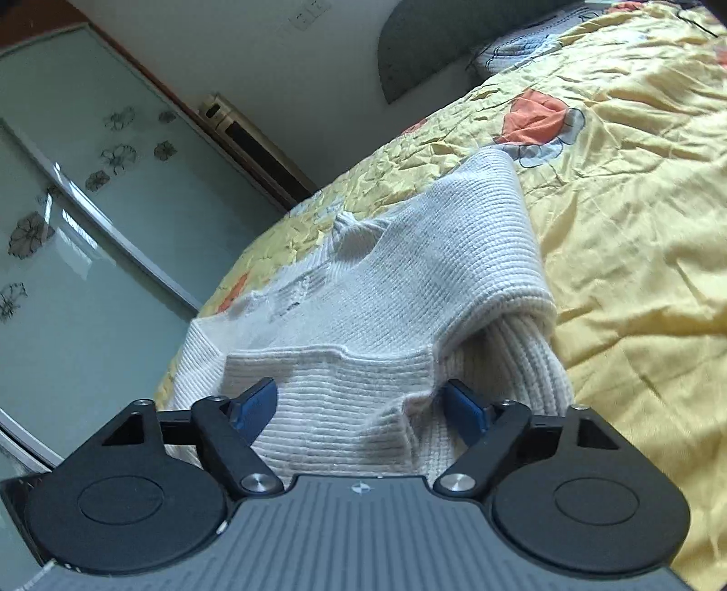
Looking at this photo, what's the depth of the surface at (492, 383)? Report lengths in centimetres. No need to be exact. The depth is 12 centimetres.
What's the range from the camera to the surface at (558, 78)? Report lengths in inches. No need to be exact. I'd estimate 12 inches.
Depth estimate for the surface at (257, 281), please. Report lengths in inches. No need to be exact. About 22 inches from the camera.
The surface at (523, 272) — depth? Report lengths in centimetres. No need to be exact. It's roughly 13 centimetres from the lens.
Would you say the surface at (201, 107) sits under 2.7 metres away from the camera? Yes
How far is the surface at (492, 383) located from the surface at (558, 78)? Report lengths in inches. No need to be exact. Approximately 16 inches.
